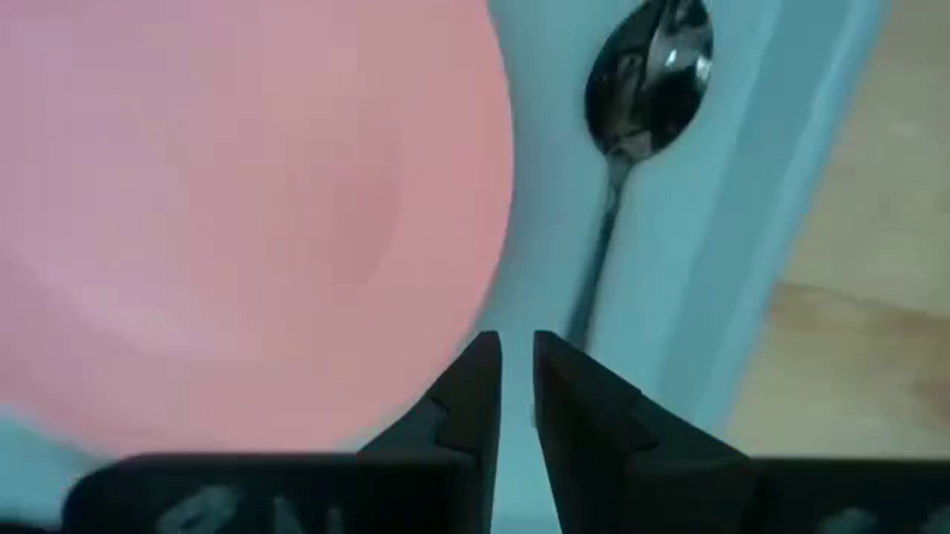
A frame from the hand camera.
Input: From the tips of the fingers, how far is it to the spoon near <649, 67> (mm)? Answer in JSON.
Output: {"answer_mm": 102}
